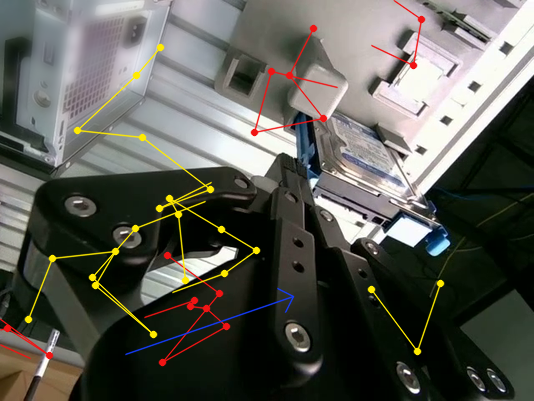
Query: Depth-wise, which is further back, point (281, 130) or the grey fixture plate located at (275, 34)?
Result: point (281, 130)
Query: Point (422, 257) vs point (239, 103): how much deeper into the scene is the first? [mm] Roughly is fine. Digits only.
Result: 1158
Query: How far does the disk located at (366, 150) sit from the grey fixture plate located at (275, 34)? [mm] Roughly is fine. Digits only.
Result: 140
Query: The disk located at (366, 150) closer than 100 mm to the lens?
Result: no
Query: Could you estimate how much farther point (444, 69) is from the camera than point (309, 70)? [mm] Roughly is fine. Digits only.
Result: 114
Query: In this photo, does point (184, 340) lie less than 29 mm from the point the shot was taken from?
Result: no
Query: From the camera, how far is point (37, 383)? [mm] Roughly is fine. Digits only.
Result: 660
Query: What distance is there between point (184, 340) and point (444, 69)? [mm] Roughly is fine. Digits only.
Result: 339
